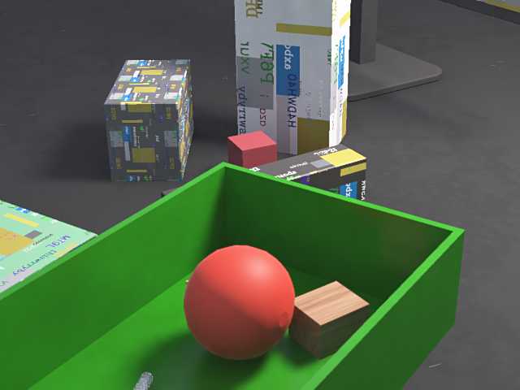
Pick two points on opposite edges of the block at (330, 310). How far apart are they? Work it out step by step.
Real size ≈ 5.0 cm
Edges: (299, 343), (349, 290)
Size in the image = sqrt((349 - 299)^2 + (343 - 290)^2) = 73 px
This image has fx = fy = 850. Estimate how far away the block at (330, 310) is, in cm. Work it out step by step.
Depth = focal length * real size / size in the image = 850 * 5.0 / 73 = 58.2 cm
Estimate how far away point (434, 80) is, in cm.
104.5
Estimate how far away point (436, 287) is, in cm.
54.5
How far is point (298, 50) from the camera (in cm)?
80.9
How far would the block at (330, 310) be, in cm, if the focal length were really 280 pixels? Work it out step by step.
Depth = focal length * real size / size in the image = 280 * 5.0 / 73 = 19.2 cm
